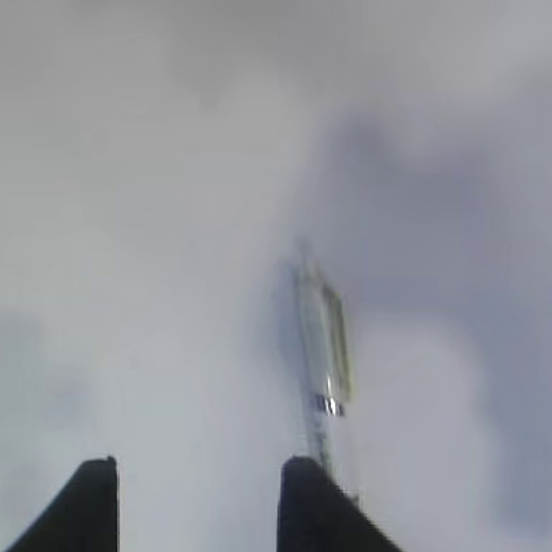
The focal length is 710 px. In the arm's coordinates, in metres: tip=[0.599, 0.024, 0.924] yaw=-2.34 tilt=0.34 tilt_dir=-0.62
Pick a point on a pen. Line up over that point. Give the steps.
Pen: pixel (320, 302)
Where the gripper would land: (211, 395)
Error right in the image ~ 0.039 m
Error up in the image ~ 0.035 m
Image right, in the arm's axes = (cos(yaw), sin(yaw)) = (cos(-2.34), sin(-2.34)) = (-0.696, -0.718)
Image up, in the arm's axes = (-sin(yaw), cos(yaw)) = (0.718, -0.696)
Move = error right * image right + error up * image up = 0.039 * (-0.696, -0.718) + 0.035 * (0.718, -0.696) = (-0.002, -0.052) m
Goal = tip + move = (0.599, 0.024) + (-0.002, -0.052) = (0.597, -0.028) m
Length of the move = sqrt((-0.002)**2 + (-0.052)**2) = 0.052 m
Lined up already (within 0.02 m)? 0.052 >= 0.02, so no
